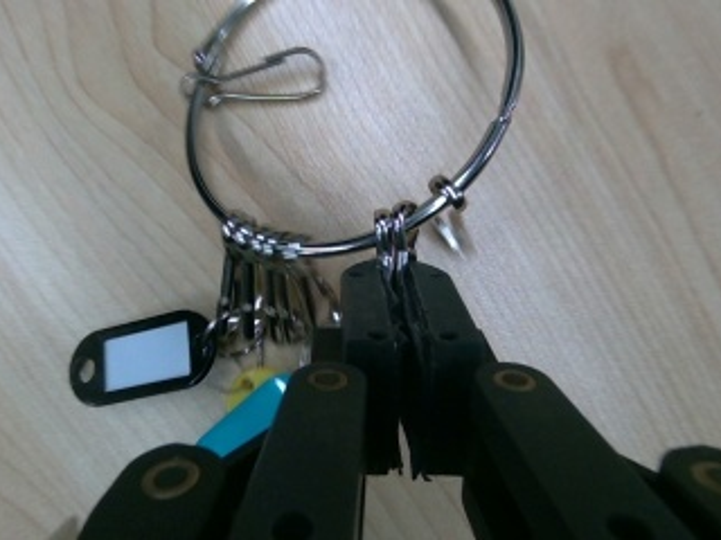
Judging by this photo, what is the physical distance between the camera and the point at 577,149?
0.14 meters

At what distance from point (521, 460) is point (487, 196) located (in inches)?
3.62

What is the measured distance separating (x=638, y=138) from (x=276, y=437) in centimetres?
13.0

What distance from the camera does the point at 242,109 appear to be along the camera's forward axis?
13.6 centimetres

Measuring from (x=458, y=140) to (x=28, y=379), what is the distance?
0.14m

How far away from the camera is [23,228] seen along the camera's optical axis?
0.450 feet

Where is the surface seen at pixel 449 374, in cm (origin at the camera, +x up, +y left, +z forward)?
(-1.7, -1.4, 7.9)

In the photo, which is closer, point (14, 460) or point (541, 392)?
point (541, 392)

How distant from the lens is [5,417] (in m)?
0.14

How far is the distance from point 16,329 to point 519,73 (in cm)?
16.1

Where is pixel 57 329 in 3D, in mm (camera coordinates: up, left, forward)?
(-17, 88, 139)

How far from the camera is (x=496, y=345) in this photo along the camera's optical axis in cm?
13.9

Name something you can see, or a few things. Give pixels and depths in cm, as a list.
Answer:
- black tag (143, 358): 13.4 cm

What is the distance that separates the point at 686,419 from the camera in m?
0.14

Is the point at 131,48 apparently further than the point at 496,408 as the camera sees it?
Yes

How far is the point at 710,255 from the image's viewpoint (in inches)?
5.43

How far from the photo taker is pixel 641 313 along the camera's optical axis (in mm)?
139
